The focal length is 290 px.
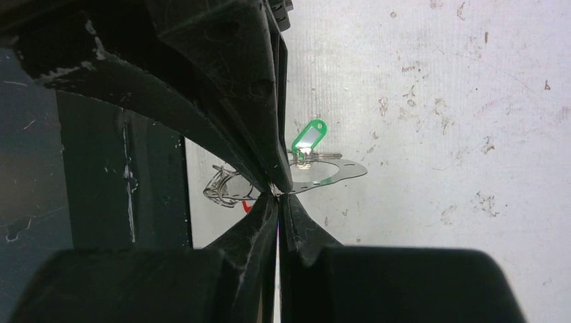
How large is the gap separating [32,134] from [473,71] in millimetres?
502

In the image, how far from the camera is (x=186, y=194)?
13.19 inches

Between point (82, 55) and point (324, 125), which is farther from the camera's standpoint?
point (324, 125)

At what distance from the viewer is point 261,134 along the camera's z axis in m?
0.12

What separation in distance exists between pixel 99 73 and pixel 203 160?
0.27 meters

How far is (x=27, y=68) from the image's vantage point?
0.06 metres

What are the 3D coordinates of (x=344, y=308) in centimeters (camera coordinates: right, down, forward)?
(0.6, 1.5, 3.0)

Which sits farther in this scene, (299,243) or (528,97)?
(528,97)

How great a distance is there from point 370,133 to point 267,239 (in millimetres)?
274

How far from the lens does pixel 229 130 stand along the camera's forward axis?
0.377ft

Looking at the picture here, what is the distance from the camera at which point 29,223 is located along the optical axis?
332 mm

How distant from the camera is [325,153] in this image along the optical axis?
33.4 cm

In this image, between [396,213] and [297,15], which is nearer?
[297,15]

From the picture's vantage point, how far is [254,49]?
0.08 meters

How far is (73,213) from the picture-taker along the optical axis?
0.33 metres

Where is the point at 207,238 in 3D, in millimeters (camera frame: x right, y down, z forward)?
(-89, 90, 340)

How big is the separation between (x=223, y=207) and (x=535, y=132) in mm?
375

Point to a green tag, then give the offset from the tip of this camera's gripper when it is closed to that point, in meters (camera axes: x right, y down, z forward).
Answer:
[309, 136], offset (0.032, -0.045, 0.182)
